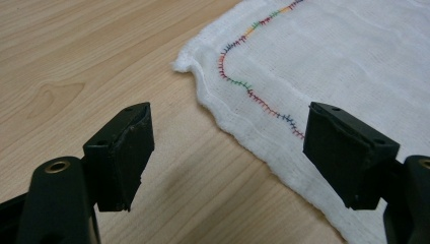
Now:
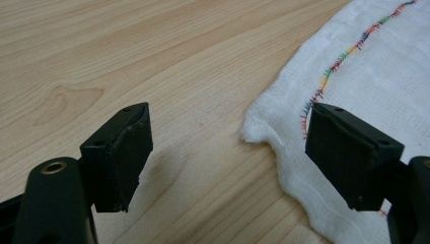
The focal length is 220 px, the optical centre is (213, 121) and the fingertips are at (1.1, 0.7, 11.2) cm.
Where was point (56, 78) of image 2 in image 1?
[42, 78]
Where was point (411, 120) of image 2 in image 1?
[343, 78]
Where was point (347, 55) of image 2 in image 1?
[278, 13]
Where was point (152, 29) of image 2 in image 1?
[124, 28]
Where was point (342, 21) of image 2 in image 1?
out of view
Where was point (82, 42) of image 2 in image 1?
[63, 45]
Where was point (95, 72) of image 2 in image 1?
[76, 69]
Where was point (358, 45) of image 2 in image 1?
[291, 6]
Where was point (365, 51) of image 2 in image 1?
[296, 10]
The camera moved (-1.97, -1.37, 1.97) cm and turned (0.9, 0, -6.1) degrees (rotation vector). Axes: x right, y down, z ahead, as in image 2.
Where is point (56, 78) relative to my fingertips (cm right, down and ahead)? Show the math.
Same point in image 1: (42, 78)
Lens distortion: small
With the camera's turn undone = (42, 78) rotated by (-0.9, 0, 6.1) degrees = (48, 64)
Parallax in y = 64 - 78 = -14 px
Pixels from centre = 64 - 121 = -57 px
Depth = (focal length × move down - pixels from centre × move ahead) / parallax = (220 × (-1.37) - (-57) × 1.97) / (-14) = (-301.4 - (-112.29)) / (-14) = -189.11 / (-14) = 13.5 cm
Right of the camera ≈ -9.8 cm
Down from the camera ≈ -2.6 cm
From the fingertips = (right, down, depth) - fingertips = (-9.8, -2.6, 13.5) - (1.1, 0.7, 11.2) = (-10.9, -3.3, 2.3) cm
Would the fingertips close on that exact spot? no
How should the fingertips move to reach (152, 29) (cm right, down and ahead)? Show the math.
Same point in image 1: (124, 28)
Lens distortion: small, but the shift is too small to rely on once the turn is undone
Depth by eye ≈ 15.1 cm
Right of the camera = (x - centre x) × depth / focal length = (152 - 213) × 15.1 / 220 = -4.2 cm
Down from the camera = (y - centre y) × depth / focal length = (29 - 121) × 15.1 / 220 = -6.3 cm
From the fingertips = (right, down, depth) - fingertips = (-4.2, -6.3, 15.1) - (1.1, 0.7, 11.2) = (-5.3, -7.0, 3.9) cm
Would the fingertips close on that exact spot? no
